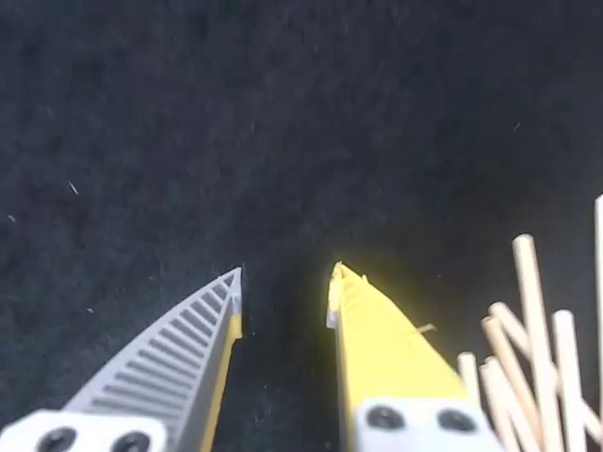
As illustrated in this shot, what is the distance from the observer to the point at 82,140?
5.84 inches

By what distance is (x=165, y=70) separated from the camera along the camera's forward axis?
0.151 metres

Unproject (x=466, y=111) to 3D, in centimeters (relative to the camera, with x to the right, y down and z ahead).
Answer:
(6.6, -4.1, 16.1)

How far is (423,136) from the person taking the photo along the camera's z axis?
0.522ft

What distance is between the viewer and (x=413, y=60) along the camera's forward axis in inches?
6.26

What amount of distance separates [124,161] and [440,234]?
0.117 m

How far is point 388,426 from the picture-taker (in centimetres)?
7.6

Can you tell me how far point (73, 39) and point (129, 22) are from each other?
0.066 feet

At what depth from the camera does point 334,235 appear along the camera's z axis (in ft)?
0.511

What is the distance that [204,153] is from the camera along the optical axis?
0.498 ft

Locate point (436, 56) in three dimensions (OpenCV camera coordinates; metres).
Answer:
(0.054, -0.061, 0.160)

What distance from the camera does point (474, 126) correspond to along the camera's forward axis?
161 mm

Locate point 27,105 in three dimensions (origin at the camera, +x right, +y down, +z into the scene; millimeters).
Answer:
(-90, -39, 147)

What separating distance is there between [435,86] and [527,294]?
85mm

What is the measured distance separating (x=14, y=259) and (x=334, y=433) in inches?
5.00

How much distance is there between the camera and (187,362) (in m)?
0.091

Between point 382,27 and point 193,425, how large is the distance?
0.144 metres

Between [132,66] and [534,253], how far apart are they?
0.162 meters
